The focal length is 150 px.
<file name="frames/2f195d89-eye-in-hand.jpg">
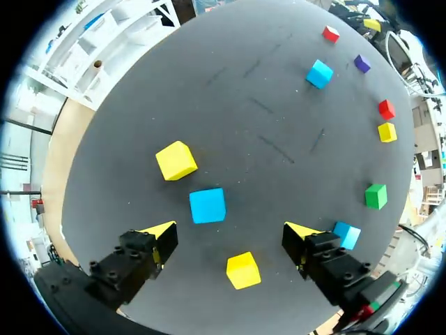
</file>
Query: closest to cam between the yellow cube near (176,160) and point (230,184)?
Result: The yellow cube near (176,160), by the look of it.
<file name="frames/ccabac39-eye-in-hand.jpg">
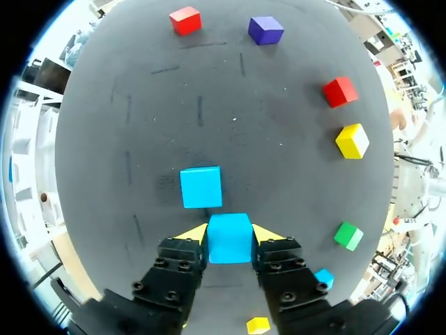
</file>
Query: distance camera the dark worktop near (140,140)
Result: It's about 131 mm away.
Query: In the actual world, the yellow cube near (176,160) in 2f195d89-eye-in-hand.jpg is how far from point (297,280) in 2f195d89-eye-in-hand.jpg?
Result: Roughly 224 mm in a straight line.
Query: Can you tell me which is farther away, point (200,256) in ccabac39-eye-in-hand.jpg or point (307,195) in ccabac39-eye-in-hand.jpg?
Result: Point (307,195) in ccabac39-eye-in-hand.jpg lies farther out.
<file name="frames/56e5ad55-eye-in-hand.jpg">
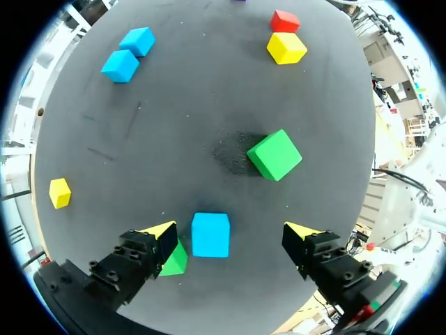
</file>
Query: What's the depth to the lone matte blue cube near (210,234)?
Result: The lone matte blue cube near (210,234) sits about 103 mm away.
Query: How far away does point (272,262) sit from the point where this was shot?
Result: Roughly 143 mm.
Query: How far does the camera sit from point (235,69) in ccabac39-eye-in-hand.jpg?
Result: Estimated at 132 mm.
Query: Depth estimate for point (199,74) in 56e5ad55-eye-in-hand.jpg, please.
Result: Approximately 125 mm.
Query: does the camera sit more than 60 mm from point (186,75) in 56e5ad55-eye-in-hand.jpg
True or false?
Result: True.
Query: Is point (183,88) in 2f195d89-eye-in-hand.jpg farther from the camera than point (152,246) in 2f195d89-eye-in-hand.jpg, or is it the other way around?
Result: Point (183,88) in 2f195d89-eye-in-hand.jpg is further away.
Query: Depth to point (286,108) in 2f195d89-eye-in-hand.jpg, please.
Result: It's roughly 168 mm from the lens.
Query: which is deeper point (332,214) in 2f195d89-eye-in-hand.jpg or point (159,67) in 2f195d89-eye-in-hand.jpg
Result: point (159,67) in 2f195d89-eye-in-hand.jpg
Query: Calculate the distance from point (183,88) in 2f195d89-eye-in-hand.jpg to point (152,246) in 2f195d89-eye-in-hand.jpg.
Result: Looks like 190 mm.
